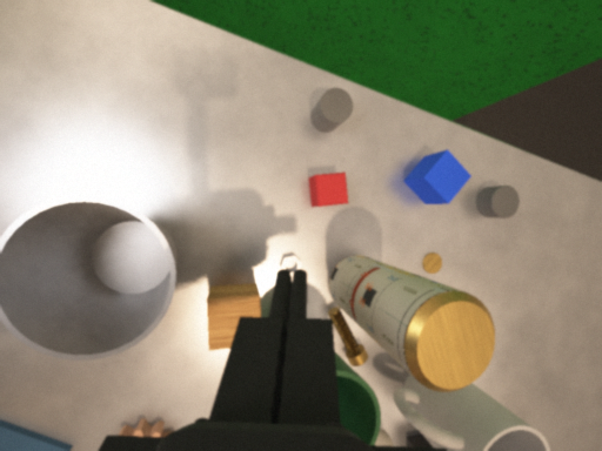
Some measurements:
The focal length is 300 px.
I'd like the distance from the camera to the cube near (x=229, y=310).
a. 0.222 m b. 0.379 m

a

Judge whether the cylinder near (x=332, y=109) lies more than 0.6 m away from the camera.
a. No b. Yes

a

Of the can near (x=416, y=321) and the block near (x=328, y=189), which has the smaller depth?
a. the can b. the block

a

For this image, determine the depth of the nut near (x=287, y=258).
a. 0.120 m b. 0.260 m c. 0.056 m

b

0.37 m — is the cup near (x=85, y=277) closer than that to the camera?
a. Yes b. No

a

